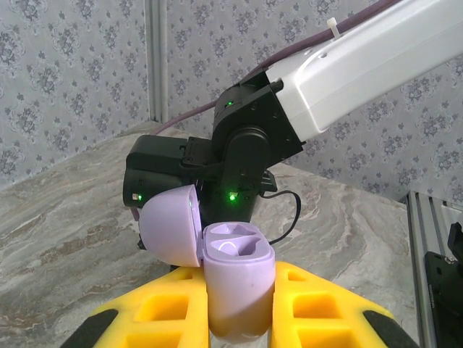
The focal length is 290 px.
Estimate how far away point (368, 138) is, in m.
0.667
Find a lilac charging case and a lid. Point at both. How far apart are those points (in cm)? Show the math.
Lilac charging case: pixel (235, 254), depth ≈ 8.1 cm
Lid: pixel (169, 222), depth ≈ 7.4 cm
Gap across the image ≈ 2.0 cm
Depth gap = 8.1 - 7.4 = 0.7 cm
Straight-line distance = √(gap across the image² + depth gap²) = √(2.0² + 0.7²) = 2.1 cm
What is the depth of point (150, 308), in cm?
6.7
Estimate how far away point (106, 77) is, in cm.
68.0
